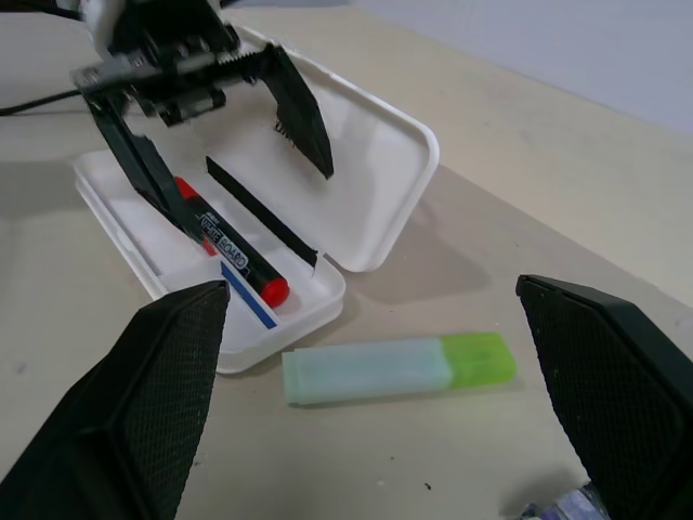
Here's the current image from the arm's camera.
Question: Let me know the depth of the spot at column 319, row 230. Give it in centimeters.
Answer: 25.2cm

Question: Would you say the spot at column 196, row 329 is behind the spot at column 67, row 294, depth-wise, from the camera's view? Reply YES or NO.
Answer: NO

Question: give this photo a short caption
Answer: robot grippers at an open white case

Question: Let me know the depth of the red marker at column 233, row 255. Give it in centimeters.
Answer: 23.1cm

Question: The spot at column 530, row 93 is how far from the camera? Give it in centimeters.
Answer: 59.2cm

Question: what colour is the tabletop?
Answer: it's a pale beige.

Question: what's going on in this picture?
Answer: a robot gripper is reaching into an open white case with a whiteboard marker in it, while another gripper's dark fingers frame the view of the table.

